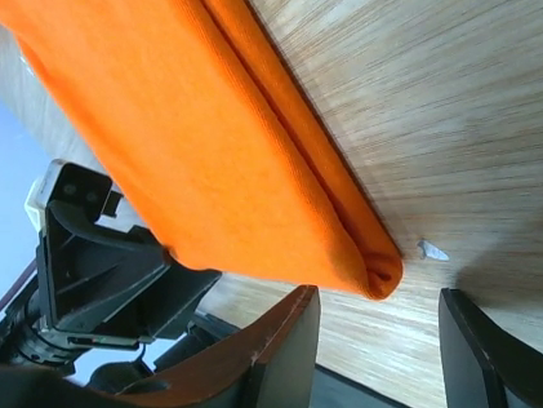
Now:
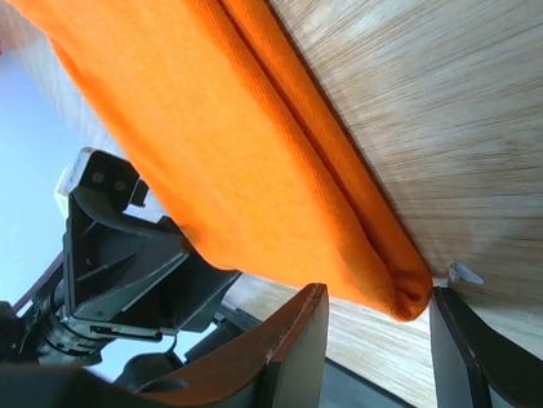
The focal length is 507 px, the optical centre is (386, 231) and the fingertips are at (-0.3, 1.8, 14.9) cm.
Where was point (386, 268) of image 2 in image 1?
[359, 250]
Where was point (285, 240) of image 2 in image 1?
[259, 231]
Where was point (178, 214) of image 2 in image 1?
[149, 214]
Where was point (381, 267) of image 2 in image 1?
[353, 249]
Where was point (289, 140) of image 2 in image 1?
[265, 126]
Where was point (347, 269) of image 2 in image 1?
[321, 253]
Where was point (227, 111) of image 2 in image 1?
[203, 103]
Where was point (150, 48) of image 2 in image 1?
[125, 43]
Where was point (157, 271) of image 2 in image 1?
[139, 283]
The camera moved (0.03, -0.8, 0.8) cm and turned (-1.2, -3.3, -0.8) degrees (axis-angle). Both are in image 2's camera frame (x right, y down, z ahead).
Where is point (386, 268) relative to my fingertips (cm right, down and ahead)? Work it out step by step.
In image 1: (359, 250)
Lens distortion: small
Corrected for the turn = (359, 250) rotated by (1.2, 3.3, 0.8) degrees = (388, 239)
Parallax in y = 239 - 268 = -29 px
Pixels from centre = 239 - 231 = 8 px
Depth = (focal length * move down - pixels from centre * move ahead) / parallax = (507 * (-0.8) - 8 * 0.8) / (-29) = (-405.6 - 6.4) / (-29) = -412 / (-29) = 14.2 cm
Right of the camera = (x - centre x) * depth / focal length = (386 - 386) * 14.2 / 507 = 0.0 cm
Down from the camera = (y - centre y) * depth / focal length = (268 - 231) * 14.2 / 507 = 1.0 cm
Offset = (right, down, depth) - fingertips = (0.0, 1.0, 14.2) - (-0.3, 1.8, 14.9) = (0.3, -0.8, -0.7) cm
Is that point where the fingertips would close? maybe
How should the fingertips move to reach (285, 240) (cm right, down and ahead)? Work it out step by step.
In image 1: (259, 231)
Lens distortion: small
Corrected for the turn = (259, 231) rotated by (1.2, 3.3, 0.8) degrees = (290, 219)
Parallax in y = 219 - 240 = -21 px
Pixels from centre = 219 - 231 = -12 px
Depth = (focal length * move down - pixels from centre * move ahead) / parallax = (507 * (-0.8) - (-12) * 0.8) / (-21) = (-405.6 - (-9.6)) / (-21) = -396 / (-21) = 18.9 cm
Right of the camera = (x - centre x) * depth / focal length = (285 - 386) * 18.9 / 507 = -3.8 cm
Down from the camera = (y - centre y) * depth / focal length = (240 - 231) * 18.9 / 507 = 0.3 cm
Offset = (right, down, depth) - fingertips = (-3.8, 0.3, 18.9) - (-0.3, 1.8, 14.9) = (-3.5, -1.5, 4.0) cm
Is that point where the fingertips would close? no
